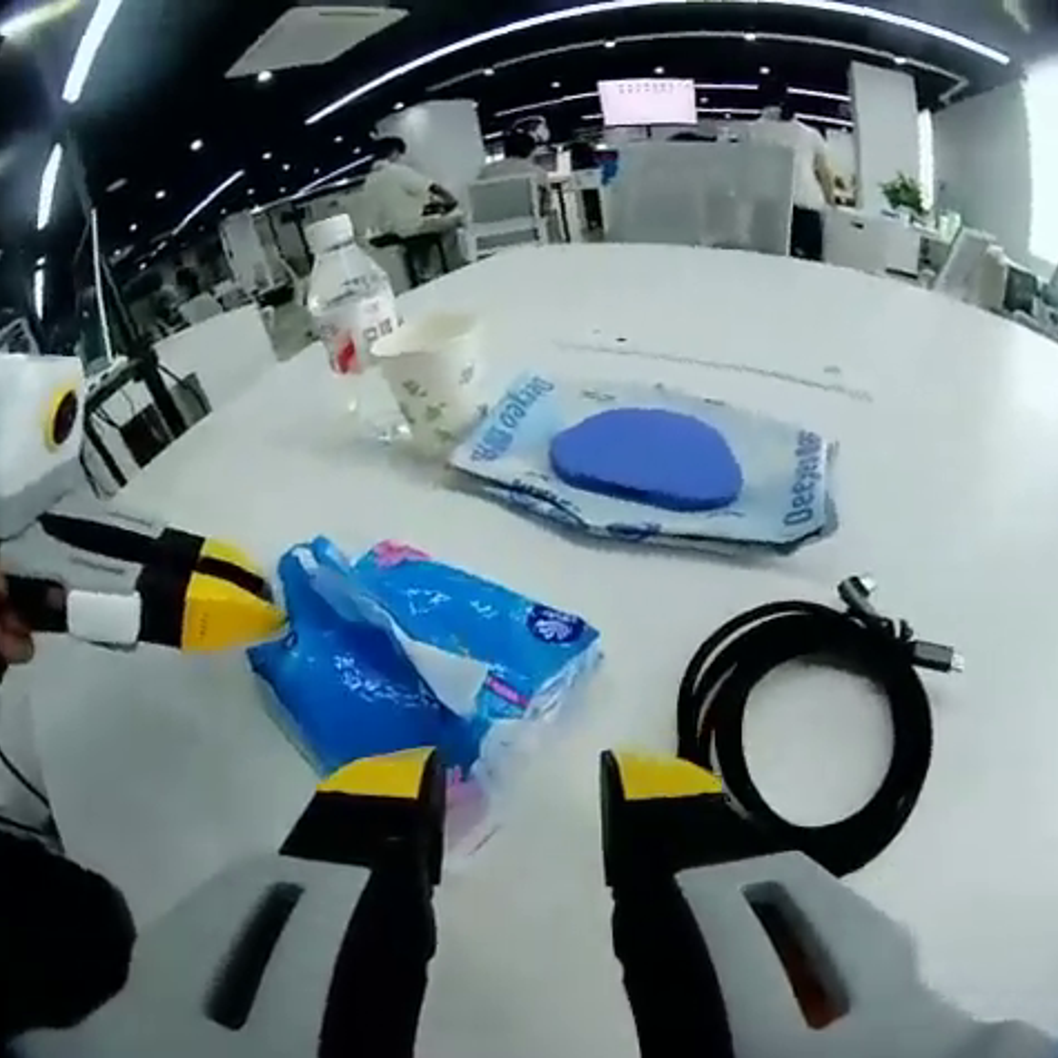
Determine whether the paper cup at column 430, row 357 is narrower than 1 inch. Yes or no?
No
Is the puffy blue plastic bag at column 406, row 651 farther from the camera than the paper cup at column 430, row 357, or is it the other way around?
paper cup
